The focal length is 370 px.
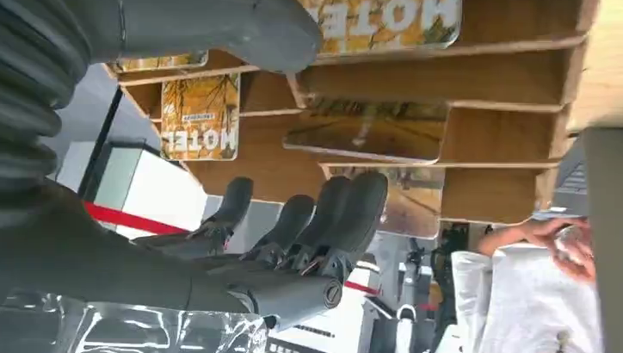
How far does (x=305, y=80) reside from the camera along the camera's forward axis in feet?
0.522

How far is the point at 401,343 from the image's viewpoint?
188.4cm

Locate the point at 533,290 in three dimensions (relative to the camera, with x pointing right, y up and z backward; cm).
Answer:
(55.7, -28.6, -91.6)

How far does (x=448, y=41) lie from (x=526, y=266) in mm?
1014

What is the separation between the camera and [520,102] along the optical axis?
131mm

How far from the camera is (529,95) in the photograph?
13.1cm

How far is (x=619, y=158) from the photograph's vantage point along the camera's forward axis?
0.304m

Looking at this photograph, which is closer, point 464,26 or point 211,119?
point 464,26

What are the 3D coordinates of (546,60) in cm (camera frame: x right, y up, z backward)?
(8.3, 4.1, -13.2)

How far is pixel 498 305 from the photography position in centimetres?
93.4

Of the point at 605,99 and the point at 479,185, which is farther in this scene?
the point at 605,99

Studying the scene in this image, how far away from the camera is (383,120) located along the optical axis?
0.452ft

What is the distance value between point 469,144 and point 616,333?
18.0 centimetres

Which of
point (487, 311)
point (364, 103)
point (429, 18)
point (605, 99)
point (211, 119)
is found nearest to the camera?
point (429, 18)

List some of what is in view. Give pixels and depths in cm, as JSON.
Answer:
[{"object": "card", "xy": [201, 116], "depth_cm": 19.3}]

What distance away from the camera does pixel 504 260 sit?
3.171ft

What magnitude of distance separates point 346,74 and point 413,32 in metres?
0.047

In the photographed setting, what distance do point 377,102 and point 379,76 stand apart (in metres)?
0.011
